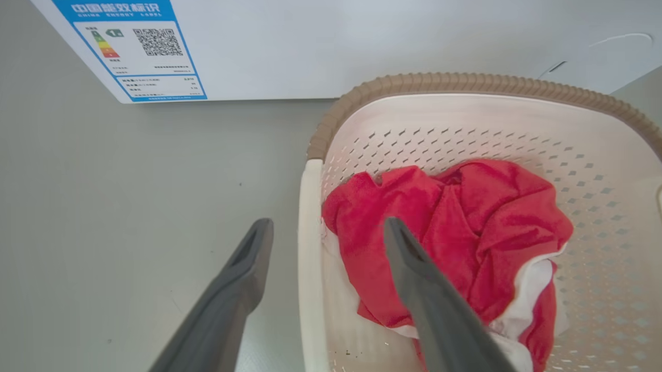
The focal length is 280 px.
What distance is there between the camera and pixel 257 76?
0.856 ft

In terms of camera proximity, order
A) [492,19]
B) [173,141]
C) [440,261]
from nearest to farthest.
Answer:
[492,19] < [440,261] < [173,141]

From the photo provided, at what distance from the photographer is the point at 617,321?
21.8 centimetres

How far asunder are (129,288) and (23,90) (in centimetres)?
25.5

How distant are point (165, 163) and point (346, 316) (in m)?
0.241

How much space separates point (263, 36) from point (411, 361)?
299 millimetres

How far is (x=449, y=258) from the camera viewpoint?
0.237m

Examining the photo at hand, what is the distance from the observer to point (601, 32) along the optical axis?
0.682 feet

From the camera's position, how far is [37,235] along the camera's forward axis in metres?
0.255

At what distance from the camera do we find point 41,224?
0.846ft

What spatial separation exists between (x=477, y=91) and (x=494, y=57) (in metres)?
0.088

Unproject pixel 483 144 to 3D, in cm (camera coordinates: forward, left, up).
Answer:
(23.9, -13.3, 3.6)

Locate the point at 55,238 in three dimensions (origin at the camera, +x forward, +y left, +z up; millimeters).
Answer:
(257, 266, -51)

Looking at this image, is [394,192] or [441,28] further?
[394,192]

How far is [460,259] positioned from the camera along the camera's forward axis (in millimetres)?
234

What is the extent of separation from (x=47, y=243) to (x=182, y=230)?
12.6 centimetres

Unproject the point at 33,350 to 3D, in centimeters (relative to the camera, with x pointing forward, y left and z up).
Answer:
(23.0, 26.5, -14.8)

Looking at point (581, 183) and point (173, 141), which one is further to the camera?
point (173, 141)

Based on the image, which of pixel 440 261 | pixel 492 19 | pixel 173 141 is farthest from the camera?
pixel 173 141

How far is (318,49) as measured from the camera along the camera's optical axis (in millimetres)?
228

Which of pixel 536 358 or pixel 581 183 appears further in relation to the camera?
pixel 581 183

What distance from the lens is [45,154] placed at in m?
0.274

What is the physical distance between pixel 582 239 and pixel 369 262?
0.654ft
